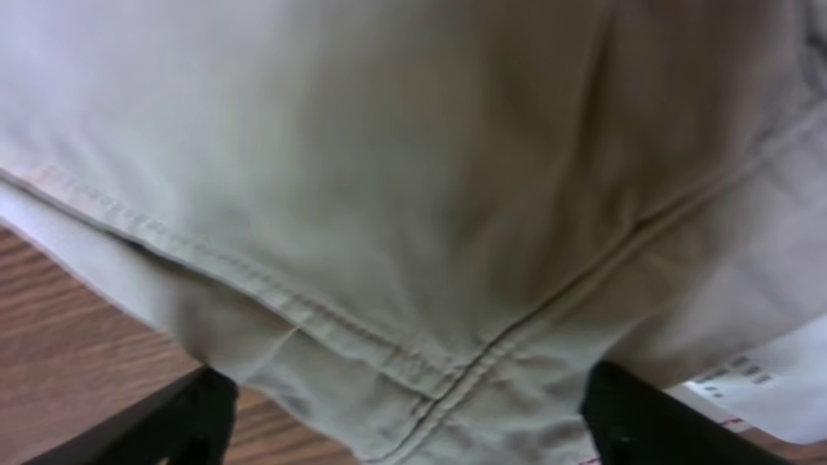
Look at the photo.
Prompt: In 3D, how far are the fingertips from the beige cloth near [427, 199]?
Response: 4.3 centimetres

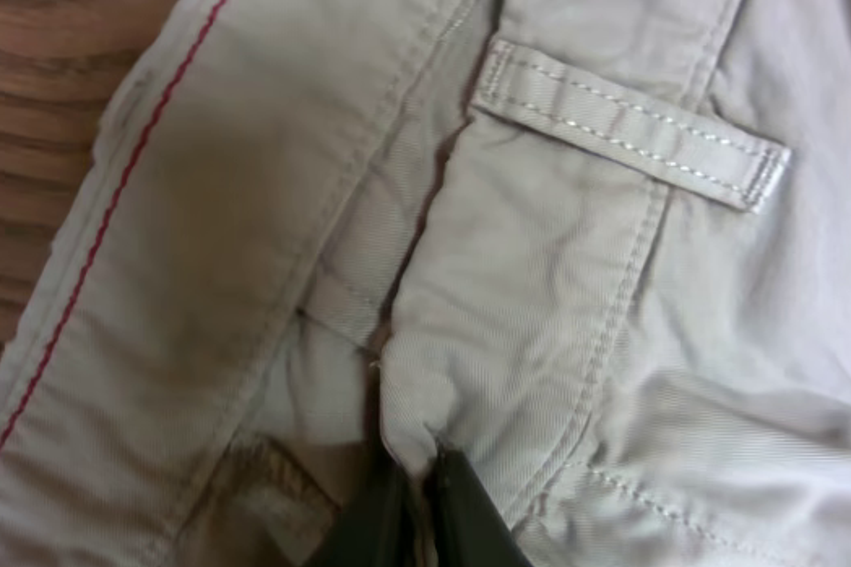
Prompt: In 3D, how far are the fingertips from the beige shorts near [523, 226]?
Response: 5.1 centimetres

